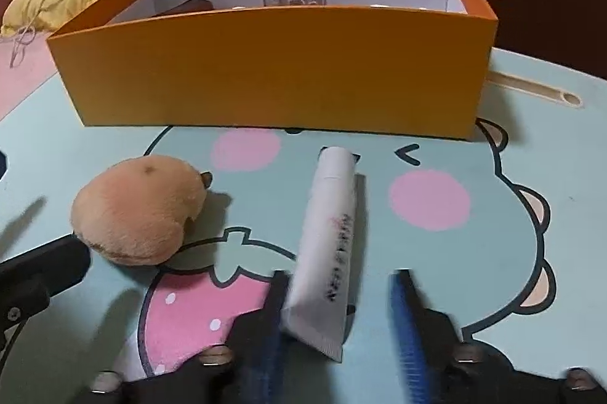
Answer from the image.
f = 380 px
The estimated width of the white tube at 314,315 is 1.8 cm.
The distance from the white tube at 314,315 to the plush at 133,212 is 7.2 cm.
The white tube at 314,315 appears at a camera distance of 11.2 cm.
